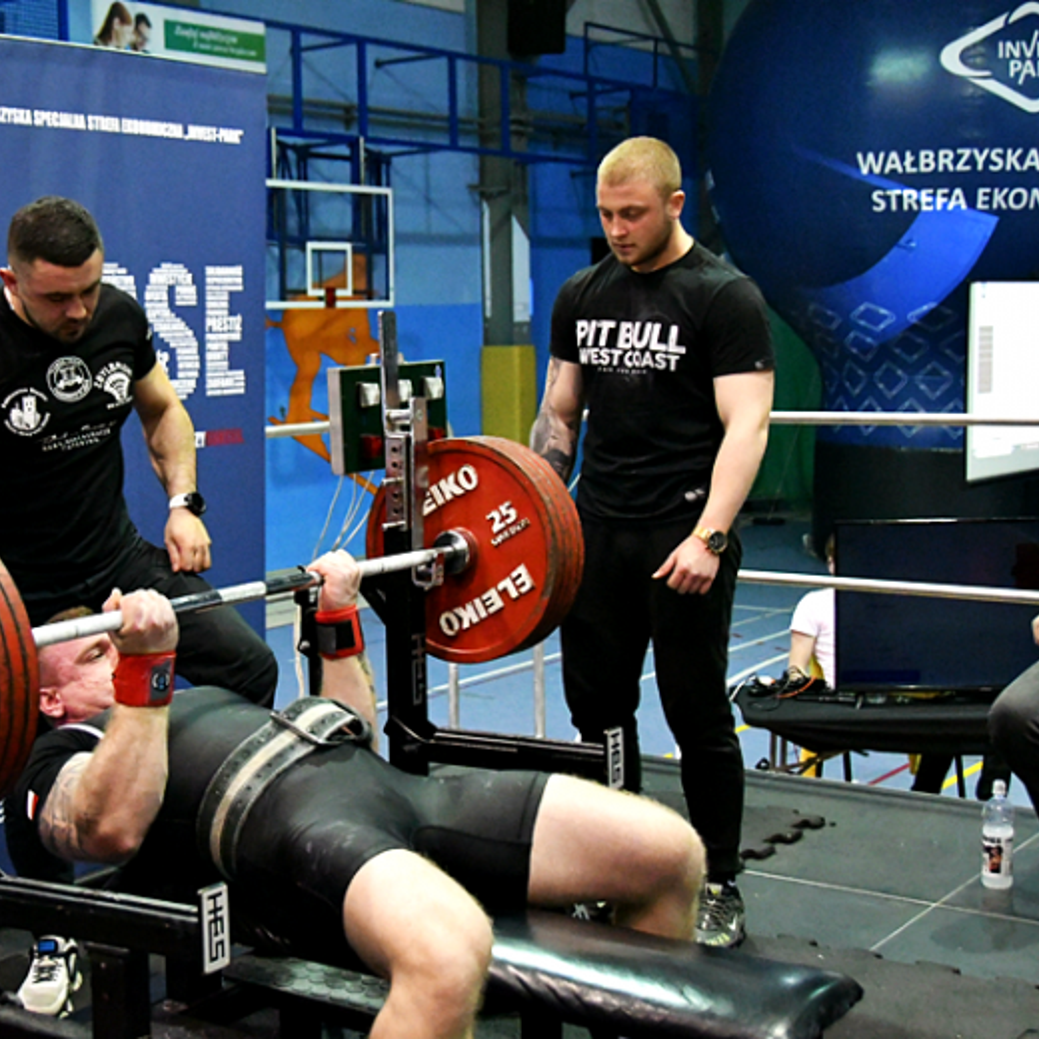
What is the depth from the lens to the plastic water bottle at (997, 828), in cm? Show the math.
Edges: (999, 779), (996, 890)
True size across the view ≈ 24.7 cm
Apparent size = √((999 − 996)² + (890 − 779)²) = 111 px
Focal length ≈ 1490 px
Distance = focal length × true size / apparent size = 1490 × 24.7 / 111 = 331.6 cm
